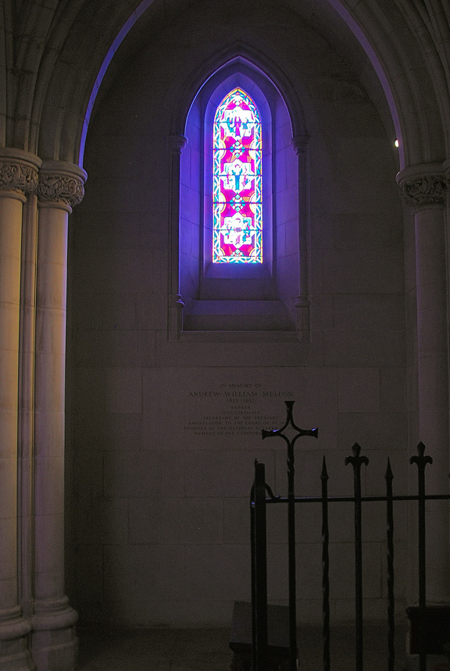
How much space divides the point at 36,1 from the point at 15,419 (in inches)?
113

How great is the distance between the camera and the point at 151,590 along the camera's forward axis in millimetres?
6424

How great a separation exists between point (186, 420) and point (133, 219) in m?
1.88

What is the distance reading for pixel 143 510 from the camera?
21.3 ft

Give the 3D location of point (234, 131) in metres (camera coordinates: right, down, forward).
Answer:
(0.10, -2.00, 7.41)

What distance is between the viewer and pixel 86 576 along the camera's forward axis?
21.1 ft

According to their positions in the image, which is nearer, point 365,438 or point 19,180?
point 19,180

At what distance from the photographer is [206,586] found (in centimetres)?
642

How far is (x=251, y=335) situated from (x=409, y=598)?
8.65 feet

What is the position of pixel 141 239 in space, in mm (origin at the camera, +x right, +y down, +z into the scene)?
(-750, -861, 6802)

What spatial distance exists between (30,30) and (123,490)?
3.71 meters

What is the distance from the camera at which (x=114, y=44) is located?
5.85m

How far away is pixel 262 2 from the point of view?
7108mm

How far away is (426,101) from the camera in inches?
218

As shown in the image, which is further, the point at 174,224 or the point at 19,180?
the point at 174,224

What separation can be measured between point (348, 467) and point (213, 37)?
415 centimetres

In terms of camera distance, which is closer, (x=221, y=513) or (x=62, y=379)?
(x=62, y=379)

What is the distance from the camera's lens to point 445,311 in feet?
17.7

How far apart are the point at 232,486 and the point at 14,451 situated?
212 cm

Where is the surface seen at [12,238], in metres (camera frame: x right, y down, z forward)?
(-1.45, -0.66, 5.18)

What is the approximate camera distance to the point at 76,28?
18.6ft
